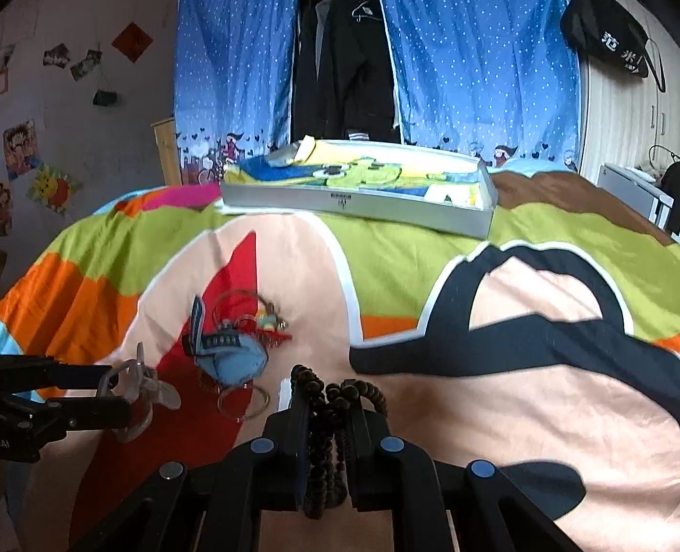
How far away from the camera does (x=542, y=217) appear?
1.055 feet

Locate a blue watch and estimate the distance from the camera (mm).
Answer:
(228, 348), 230 mm

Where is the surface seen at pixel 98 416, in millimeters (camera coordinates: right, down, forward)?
(-125, 68, 102)

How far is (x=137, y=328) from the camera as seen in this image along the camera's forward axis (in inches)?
10.86

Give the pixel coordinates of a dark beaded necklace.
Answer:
(329, 411)

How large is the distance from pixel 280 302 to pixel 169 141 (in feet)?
5.363

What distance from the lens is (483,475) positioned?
5.6 centimetres

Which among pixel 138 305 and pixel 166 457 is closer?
pixel 166 457

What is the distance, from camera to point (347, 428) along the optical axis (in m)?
0.083

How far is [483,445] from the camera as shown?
172mm

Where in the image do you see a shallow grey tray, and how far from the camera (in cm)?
(358, 201), 31.4 cm

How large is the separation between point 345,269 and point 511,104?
0.903 metres

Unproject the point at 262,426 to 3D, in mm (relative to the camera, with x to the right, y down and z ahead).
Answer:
(-62, 119, 208)

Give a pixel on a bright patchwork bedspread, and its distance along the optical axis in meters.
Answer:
[401, 276], 0.279 meters

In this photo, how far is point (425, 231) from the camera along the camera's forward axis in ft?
1.021

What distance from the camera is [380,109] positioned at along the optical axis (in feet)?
3.295

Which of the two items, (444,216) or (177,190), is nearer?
(444,216)

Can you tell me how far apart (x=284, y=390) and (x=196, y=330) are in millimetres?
90

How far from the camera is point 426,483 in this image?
0.054 metres

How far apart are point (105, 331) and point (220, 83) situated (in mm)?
1166

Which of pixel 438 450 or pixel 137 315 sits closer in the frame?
pixel 438 450
